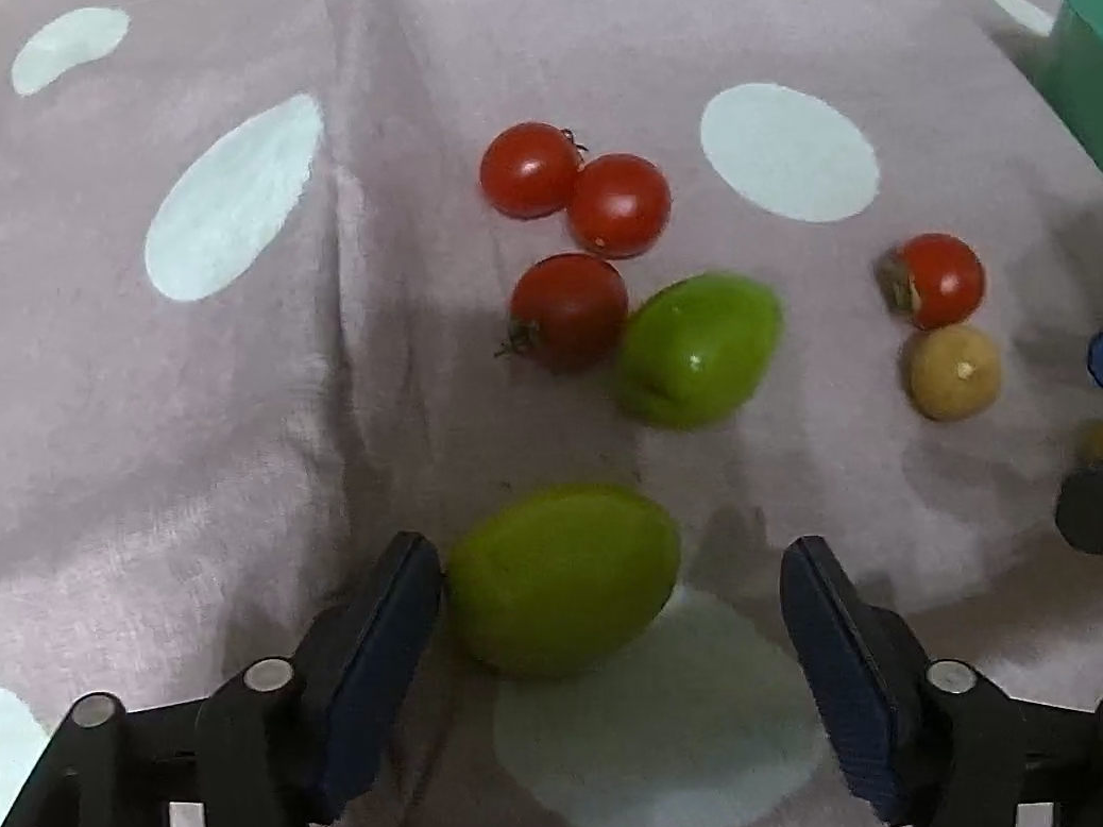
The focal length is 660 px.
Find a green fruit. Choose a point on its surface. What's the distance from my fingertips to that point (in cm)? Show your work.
Where the fingertips would meet: at (611, 547), depth ≈ 13.1 cm
Green fruit: at (567, 573), depth ≈ 11.1 cm
Forward = object depth − fingertip depth = 11.1 − 13.1 = -2.0 cm
Right of the fingertips ≈ -0.8 cm
Down from the fingertips ≈ 0.0 cm
Total distance = √(forward² + right² + down²) = √((-2.0)² + (-0.8)² + 0.0²) = 2.2 cm
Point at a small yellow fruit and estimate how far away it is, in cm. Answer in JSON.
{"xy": [951, 367], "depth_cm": 15.7}
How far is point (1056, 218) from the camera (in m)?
0.201
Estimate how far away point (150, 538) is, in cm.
10.7
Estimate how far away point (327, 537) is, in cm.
10.7
